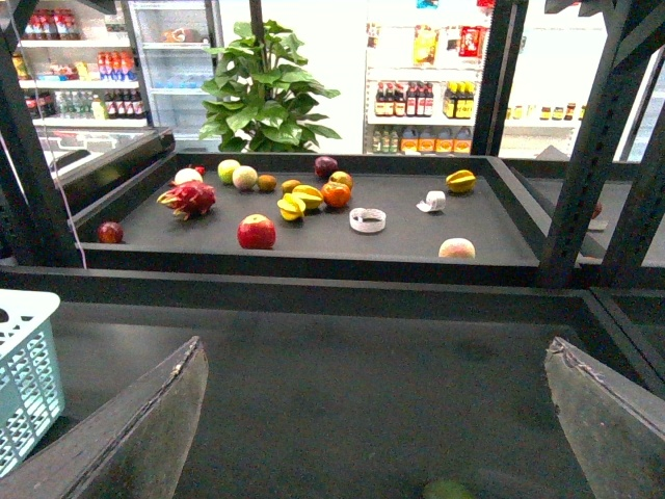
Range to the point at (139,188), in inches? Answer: 51.8 inches
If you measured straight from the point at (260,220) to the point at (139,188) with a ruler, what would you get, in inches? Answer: 20.7 inches
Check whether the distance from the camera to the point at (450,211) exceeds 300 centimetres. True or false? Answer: false
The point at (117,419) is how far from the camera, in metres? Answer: 0.071 metres
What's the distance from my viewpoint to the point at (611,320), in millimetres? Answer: 724 millimetres
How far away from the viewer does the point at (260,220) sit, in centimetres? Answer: 104.7 centimetres
